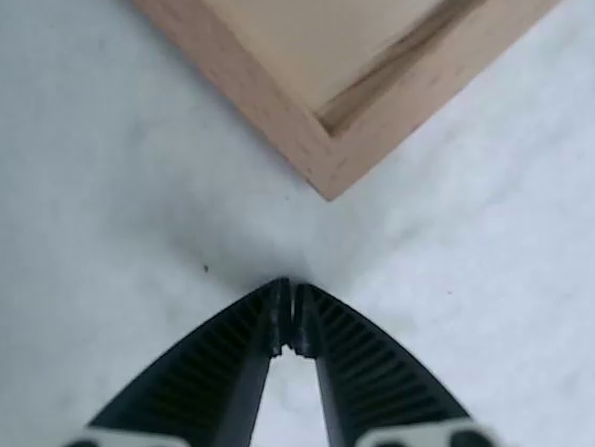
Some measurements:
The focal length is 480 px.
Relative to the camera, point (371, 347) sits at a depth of 9.7 cm.
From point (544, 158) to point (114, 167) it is 9.3 cm.
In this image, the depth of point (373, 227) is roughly 10.9 cm.
